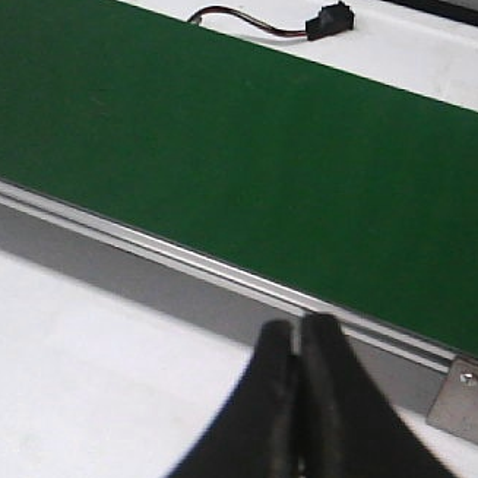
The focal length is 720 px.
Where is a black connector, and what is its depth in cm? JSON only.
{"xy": [335, 18], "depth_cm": 54.9}
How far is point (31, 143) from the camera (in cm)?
37.1
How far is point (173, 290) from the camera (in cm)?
40.0
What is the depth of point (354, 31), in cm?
55.5
